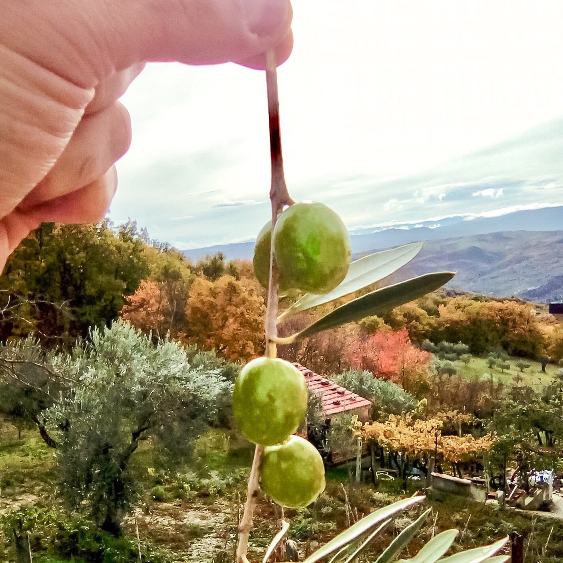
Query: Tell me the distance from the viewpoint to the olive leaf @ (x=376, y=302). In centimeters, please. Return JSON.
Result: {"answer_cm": 18.5}
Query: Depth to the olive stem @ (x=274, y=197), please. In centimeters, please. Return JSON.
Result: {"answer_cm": 17.7}
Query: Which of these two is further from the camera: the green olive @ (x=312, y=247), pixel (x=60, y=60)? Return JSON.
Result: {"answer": "pixel (x=60, y=60)"}
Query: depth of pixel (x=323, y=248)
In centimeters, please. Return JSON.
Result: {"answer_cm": 17.4}
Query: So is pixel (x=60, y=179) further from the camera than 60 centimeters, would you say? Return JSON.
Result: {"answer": false}
